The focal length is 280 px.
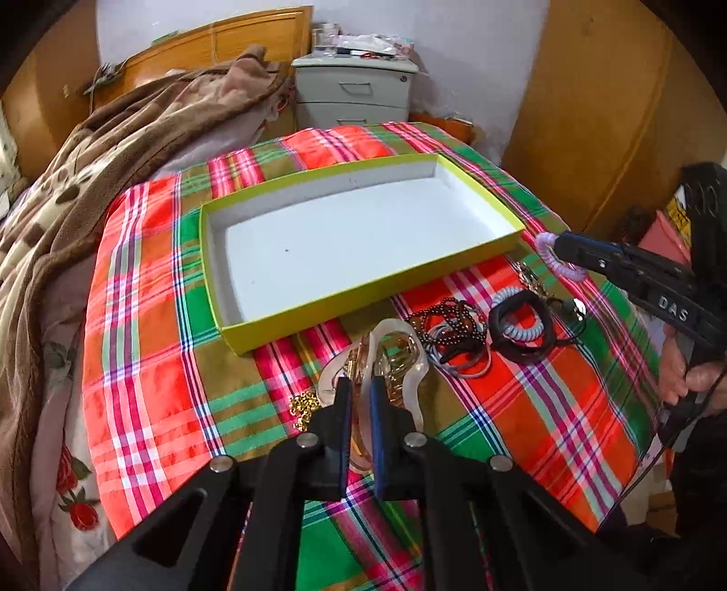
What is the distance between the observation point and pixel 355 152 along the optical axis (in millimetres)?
340

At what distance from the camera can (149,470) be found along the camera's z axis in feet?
0.410

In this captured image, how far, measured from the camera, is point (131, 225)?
0.791 feet

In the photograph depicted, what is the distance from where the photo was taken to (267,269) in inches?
8.61

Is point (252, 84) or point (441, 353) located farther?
point (252, 84)

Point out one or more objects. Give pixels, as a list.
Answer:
- small gold chain (302,406)
- white spiral coil tie (523,330)

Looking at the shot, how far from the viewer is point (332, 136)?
35.6cm

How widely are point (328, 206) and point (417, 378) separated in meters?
0.200

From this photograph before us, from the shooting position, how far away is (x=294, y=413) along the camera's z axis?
0.540ft

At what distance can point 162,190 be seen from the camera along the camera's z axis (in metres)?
0.281

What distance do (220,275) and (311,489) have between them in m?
0.195

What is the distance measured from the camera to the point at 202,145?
1.423ft

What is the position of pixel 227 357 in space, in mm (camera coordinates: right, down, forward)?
(-92, 31, 178)

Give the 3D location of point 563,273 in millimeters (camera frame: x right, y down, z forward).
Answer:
(151, -29, 166)

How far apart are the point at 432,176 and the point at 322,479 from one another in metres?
0.350

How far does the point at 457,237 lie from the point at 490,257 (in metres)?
0.038

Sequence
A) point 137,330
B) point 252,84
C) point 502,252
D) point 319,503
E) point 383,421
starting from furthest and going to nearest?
point 252,84 → point 502,252 → point 137,330 → point 319,503 → point 383,421

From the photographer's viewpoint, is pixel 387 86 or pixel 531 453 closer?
pixel 531 453
